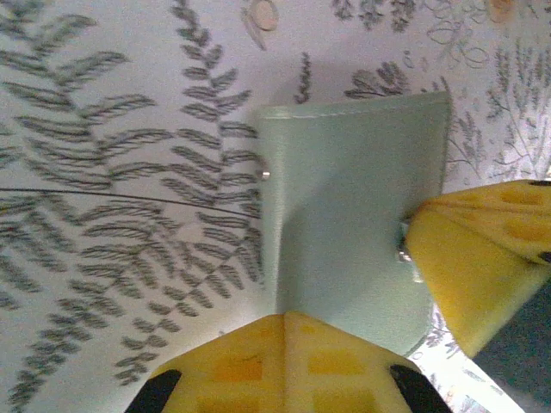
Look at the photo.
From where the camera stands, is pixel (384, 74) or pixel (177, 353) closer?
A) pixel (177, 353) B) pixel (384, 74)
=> A
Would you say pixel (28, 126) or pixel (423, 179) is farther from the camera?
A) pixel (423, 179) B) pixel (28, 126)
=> A
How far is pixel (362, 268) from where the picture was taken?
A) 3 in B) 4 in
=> B
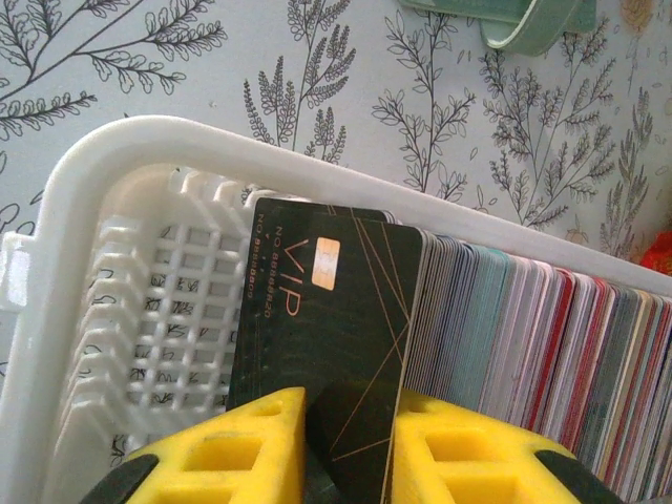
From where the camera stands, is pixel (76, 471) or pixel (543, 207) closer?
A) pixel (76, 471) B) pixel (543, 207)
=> A
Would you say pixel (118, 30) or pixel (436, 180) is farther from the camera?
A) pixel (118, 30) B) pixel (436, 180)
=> B
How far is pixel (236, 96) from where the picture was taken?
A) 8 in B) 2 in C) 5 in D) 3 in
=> C
